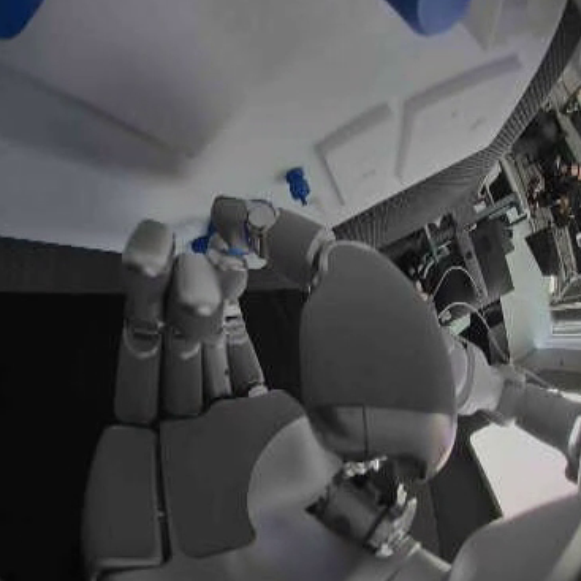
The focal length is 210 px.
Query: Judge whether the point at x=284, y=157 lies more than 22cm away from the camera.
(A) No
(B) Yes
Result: A
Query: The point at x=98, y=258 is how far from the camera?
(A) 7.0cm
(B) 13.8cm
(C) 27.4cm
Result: B
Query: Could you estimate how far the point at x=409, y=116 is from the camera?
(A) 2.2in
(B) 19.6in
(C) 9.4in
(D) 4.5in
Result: D
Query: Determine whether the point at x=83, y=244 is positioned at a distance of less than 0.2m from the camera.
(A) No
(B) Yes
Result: B
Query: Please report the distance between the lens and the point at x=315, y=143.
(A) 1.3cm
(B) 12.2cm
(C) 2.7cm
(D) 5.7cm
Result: B
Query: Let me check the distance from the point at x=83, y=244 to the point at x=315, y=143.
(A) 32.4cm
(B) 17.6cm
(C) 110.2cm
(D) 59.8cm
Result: B
